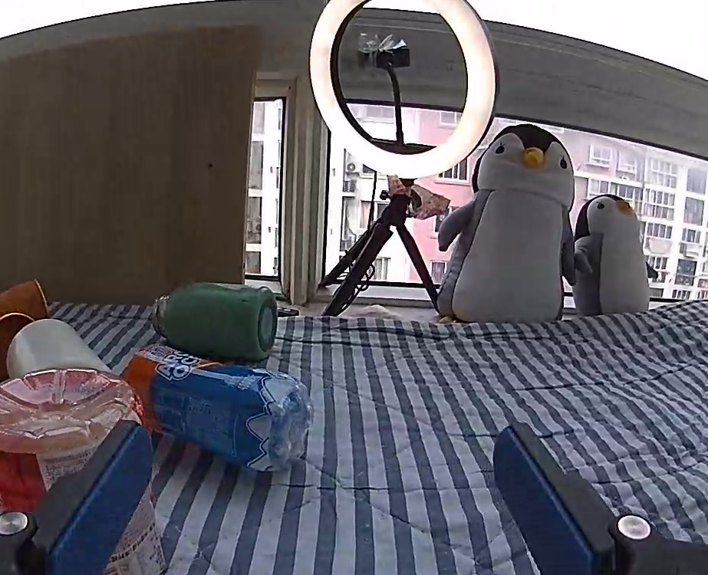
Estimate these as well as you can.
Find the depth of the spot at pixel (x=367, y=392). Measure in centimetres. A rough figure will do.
About 42 cm.

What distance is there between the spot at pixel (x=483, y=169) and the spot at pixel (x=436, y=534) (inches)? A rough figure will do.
About 20 in.

